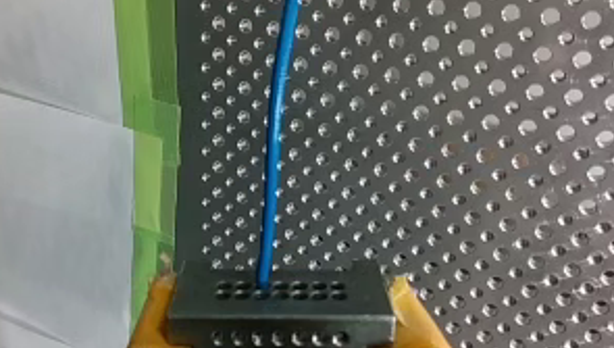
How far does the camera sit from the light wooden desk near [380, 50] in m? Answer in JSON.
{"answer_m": null}
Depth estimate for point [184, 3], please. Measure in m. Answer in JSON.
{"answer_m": 0.425}
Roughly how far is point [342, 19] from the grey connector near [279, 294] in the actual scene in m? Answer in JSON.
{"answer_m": 0.287}
